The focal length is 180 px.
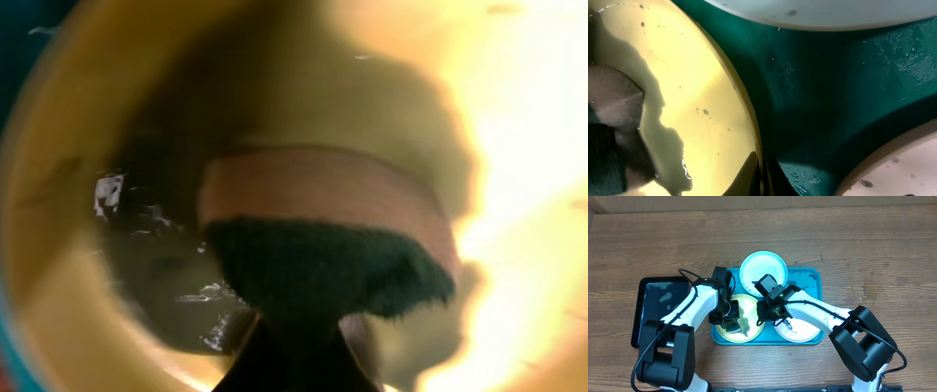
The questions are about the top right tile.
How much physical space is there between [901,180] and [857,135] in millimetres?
26

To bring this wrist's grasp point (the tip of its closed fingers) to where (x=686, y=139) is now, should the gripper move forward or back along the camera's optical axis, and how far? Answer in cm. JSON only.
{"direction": "forward", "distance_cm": 2.4}

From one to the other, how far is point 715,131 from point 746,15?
0.07m

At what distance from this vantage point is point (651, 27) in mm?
100

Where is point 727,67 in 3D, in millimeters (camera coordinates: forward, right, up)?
(88, -17, 15)

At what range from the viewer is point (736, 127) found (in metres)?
0.10

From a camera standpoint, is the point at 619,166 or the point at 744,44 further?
the point at 619,166

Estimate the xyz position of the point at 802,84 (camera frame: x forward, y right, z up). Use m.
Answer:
(0.084, 0.020, 0.006)

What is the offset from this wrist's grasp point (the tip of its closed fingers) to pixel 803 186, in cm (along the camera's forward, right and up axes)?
(0.5, 2.4, -1.5)

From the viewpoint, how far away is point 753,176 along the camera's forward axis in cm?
6.8

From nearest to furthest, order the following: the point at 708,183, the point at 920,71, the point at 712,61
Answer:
the point at 920,71 → the point at 712,61 → the point at 708,183

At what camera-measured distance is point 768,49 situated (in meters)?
0.08

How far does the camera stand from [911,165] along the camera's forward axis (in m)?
0.07

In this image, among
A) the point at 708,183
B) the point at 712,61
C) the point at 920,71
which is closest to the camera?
the point at 920,71

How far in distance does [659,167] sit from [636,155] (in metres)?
0.02

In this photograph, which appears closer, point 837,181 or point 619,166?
point 837,181

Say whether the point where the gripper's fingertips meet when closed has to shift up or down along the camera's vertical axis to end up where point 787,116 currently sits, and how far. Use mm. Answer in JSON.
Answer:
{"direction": "up", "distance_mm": 25}

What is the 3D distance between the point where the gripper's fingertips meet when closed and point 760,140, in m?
0.01

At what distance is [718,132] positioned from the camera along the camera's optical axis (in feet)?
0.34

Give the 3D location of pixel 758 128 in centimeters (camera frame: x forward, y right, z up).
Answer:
(9.5, -0.1, -1.7)

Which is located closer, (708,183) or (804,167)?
(804,167)

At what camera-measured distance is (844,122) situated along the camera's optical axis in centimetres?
8.3

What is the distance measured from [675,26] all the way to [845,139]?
0.345 feet

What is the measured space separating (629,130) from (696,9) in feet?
0.34

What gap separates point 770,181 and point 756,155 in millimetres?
23

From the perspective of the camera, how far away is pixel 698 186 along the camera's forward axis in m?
0.12

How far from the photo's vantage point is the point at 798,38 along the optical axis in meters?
0.08
